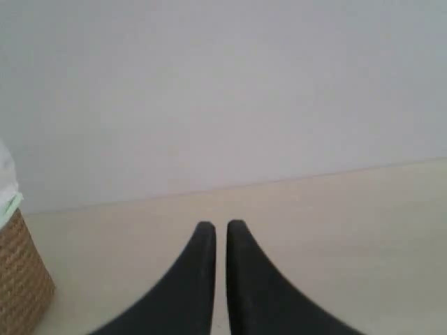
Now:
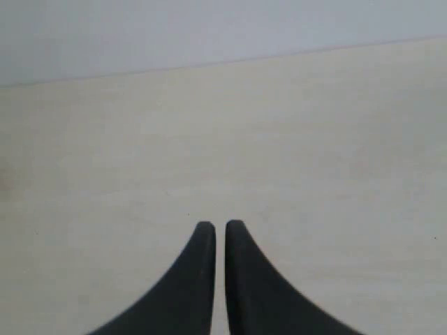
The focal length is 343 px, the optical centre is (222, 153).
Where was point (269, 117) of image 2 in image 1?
[319, 241]
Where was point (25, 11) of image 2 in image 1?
[99, 150]
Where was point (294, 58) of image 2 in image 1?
[336, 179]
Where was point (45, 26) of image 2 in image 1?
[114, 162]
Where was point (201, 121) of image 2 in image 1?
hidden
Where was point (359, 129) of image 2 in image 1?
[413, 255]
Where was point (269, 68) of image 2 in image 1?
[313, 189]
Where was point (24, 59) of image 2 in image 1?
[93, 189]
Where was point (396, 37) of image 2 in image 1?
[436, 156]
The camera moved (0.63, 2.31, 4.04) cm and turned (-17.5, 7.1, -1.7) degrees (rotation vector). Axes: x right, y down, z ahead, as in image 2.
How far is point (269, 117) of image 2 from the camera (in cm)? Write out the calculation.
Same point in image 1: (319, 241)
Lens distortion: small
Without the rotation = (319, 241) rotated by (17.5, -7.1, 1.7) degrees = (271, 135)
Shift in y = 135 − 117 = 18 px
Pixels from centre = 135 − 153 = -18 px
Depth = (focal length × move down − pixels from centre × move ahead) / shift = (343 × 2.31 − (-18) × 4.04) / 18 = (792.33 − (-72.72)) / 18 = 865.05 / 18 = 48.1 cm
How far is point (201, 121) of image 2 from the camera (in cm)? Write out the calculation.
Same point in image 1: hidden, so can't triangulate
Depth ≈ 50.4 cm
